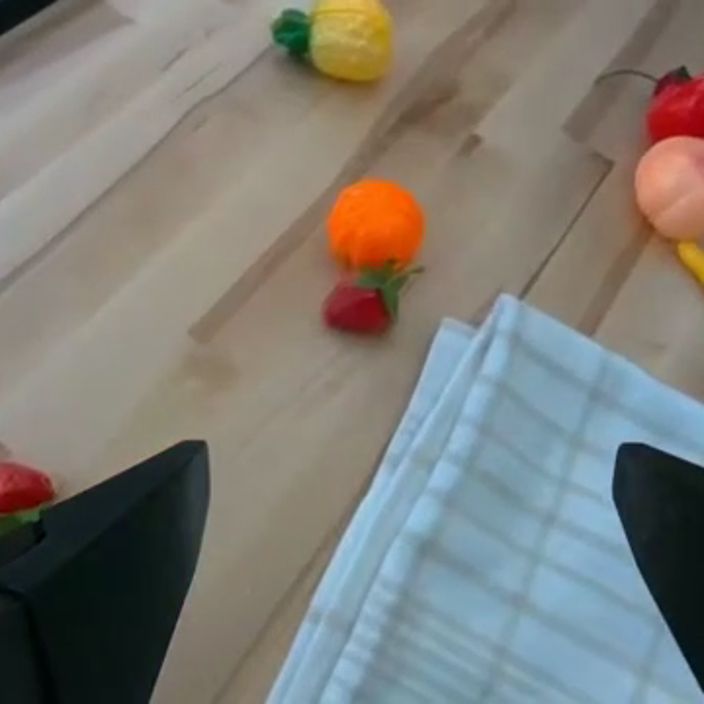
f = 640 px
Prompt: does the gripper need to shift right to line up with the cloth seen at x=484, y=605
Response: Yes

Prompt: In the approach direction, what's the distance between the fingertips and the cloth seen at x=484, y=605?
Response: ~0.120 m

